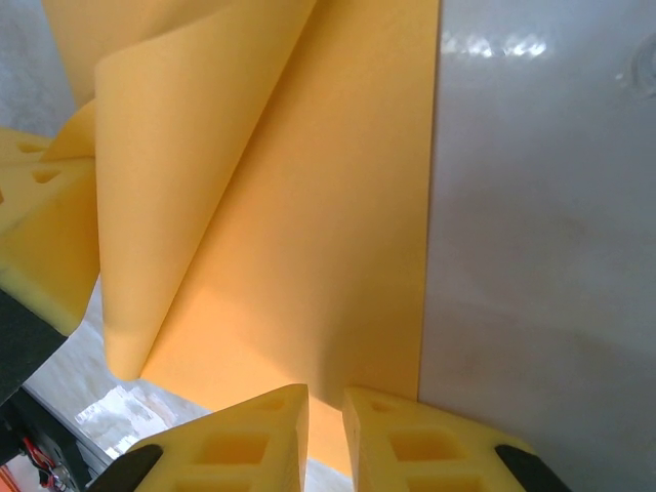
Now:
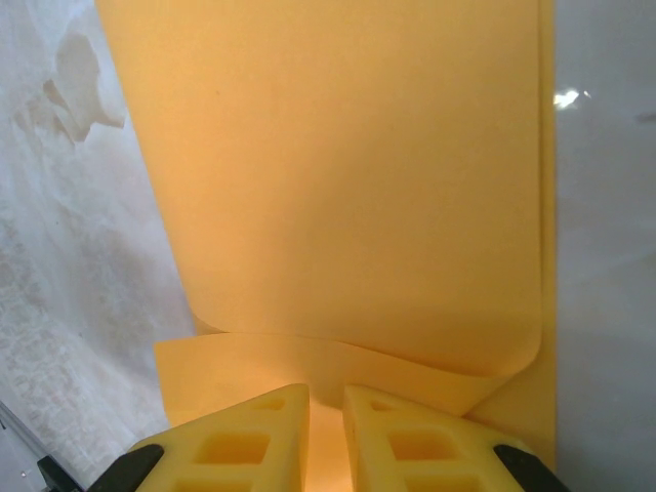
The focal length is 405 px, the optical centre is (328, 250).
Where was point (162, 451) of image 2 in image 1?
on the gripper
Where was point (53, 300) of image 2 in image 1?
out of view
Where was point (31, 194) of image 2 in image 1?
out of view
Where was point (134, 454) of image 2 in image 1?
on the gripper
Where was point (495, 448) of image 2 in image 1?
on the gripper
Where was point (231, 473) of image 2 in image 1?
on the gripper
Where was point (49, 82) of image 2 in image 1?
out of view
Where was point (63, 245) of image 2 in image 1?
out of view
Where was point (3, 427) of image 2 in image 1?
out of view
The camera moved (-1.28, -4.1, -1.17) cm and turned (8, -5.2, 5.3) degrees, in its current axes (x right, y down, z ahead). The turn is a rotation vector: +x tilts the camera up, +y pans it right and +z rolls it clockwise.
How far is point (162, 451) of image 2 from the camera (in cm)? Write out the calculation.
Same point in image 1: it moves with the camera, so can't triangulate
Estimated depth ≈ 6.2 cm
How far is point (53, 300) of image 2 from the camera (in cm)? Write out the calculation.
Same point in image 1: out of view, so can't triangulate
Estimated depth ≈ 20.1 cm
